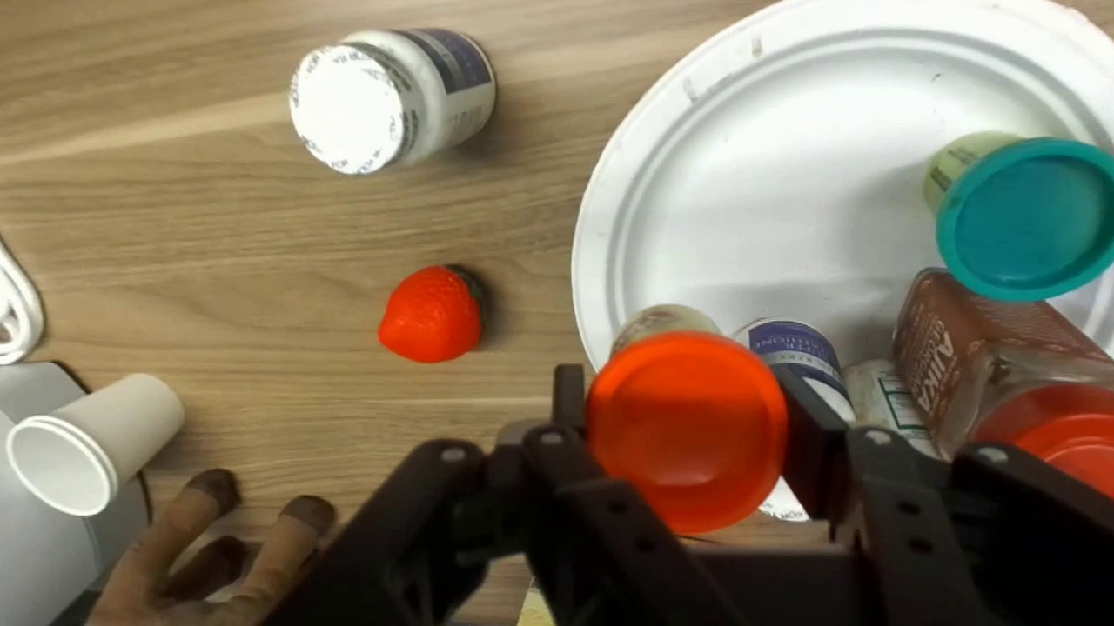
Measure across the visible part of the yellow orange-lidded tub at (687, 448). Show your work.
True size ≈ 5.0 cm
Edges: (611, 349), (769, 493)
Size in the image = √((769 - 611)² + (493 - 349)²) = 214 px
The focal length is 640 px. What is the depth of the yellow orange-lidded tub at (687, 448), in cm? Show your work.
Depth = focal length × true size / size in the image = 640 × 5.0 / 214 = 15.0 cm
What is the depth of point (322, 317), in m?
0.338
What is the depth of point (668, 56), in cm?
24.7
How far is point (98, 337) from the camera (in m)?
0.385
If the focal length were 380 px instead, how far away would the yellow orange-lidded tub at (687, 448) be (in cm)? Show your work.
Depth = focal length × true size / size in the image = 380 × 5.0 / 214 = 8.9 cm
